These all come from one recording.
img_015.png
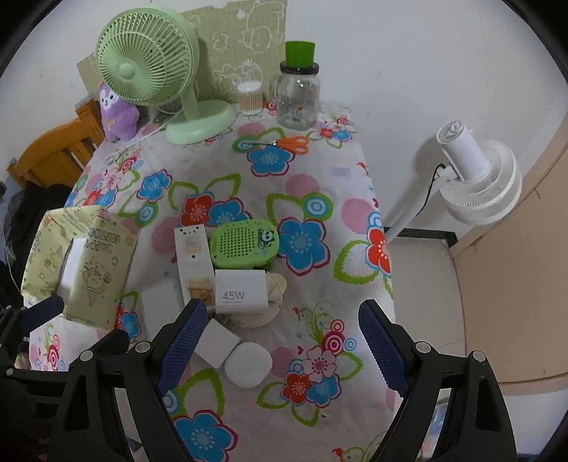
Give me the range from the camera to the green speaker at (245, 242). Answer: approx. 0.283 meters
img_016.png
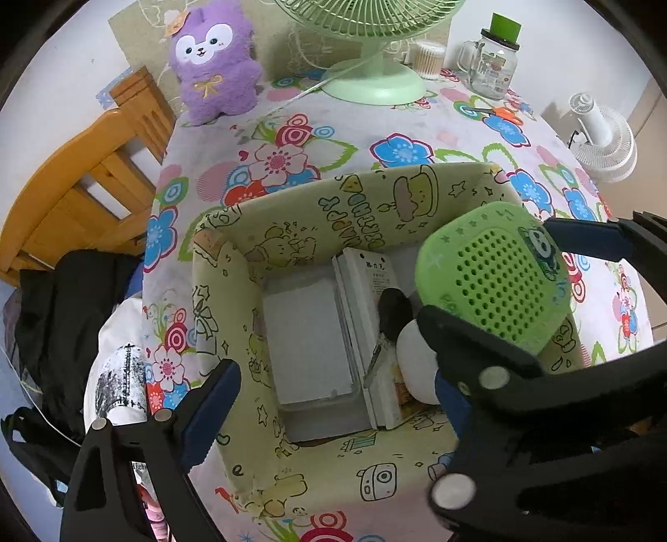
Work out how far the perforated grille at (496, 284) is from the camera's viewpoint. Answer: approx. 0.094 meters
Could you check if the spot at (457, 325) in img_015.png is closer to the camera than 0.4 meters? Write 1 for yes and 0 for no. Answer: 0
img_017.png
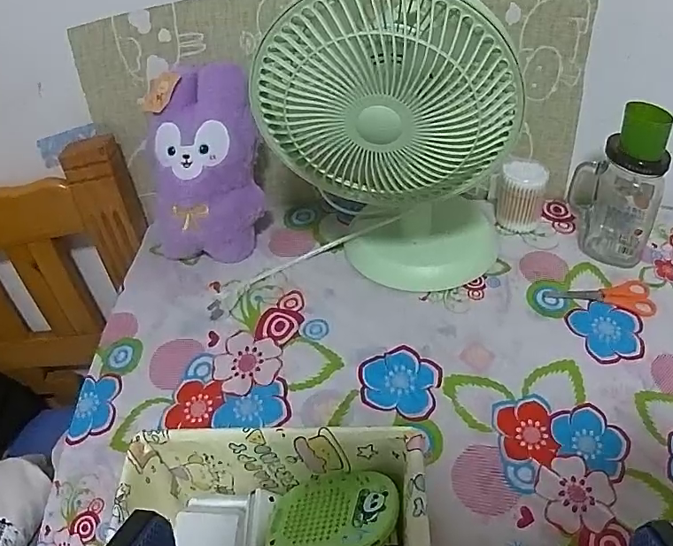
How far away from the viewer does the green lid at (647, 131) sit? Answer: approx. 0.466 meters
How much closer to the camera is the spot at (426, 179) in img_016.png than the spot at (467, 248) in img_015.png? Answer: 0.779 meters
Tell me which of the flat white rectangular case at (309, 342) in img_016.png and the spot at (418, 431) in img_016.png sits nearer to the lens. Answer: the spot at (418, 431) in img_016.png
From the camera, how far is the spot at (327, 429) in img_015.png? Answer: approx. 0.186 meters
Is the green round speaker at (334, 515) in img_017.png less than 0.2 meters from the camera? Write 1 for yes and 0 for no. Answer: 0
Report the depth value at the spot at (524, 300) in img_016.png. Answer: approx. 0.092 meters
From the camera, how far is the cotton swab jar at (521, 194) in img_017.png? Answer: approx. 0.595 meters
